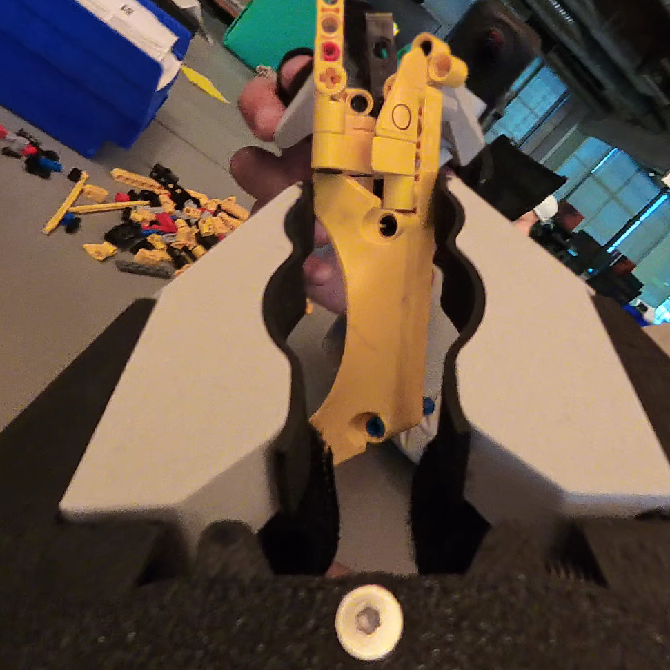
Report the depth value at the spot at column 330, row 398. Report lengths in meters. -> 0.139 m
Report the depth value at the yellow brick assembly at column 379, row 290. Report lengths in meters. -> 0.134 m
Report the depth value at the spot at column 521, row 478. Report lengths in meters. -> 0.069 m
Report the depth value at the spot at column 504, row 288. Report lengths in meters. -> 0.094 m
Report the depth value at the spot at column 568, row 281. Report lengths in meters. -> 0.094 m
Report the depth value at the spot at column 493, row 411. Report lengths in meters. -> 0.075 m
